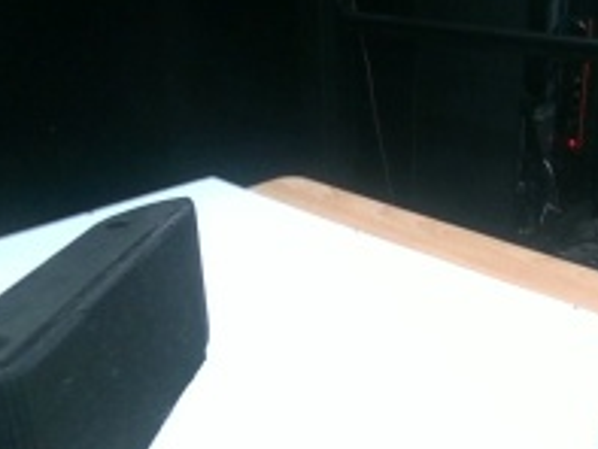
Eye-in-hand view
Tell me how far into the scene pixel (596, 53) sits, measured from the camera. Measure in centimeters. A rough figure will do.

104 centimeters

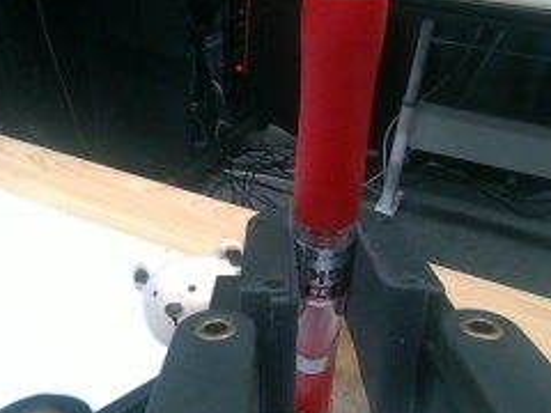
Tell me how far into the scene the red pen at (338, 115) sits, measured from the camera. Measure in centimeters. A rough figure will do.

8 centimeters

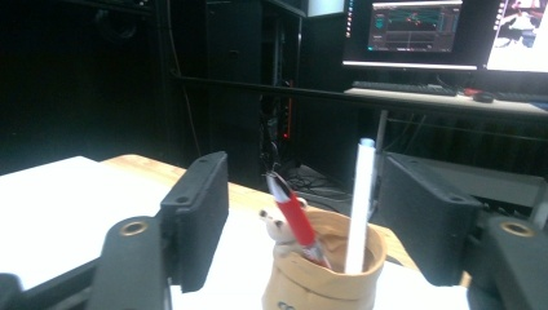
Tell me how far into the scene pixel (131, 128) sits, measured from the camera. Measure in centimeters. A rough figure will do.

126 centimeters

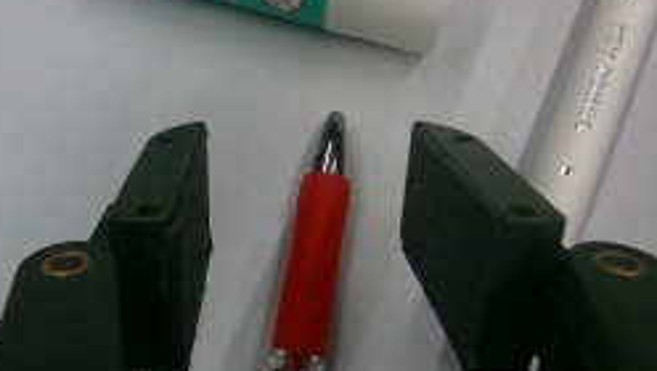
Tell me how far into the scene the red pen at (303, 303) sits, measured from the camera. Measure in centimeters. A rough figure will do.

12 centimeters

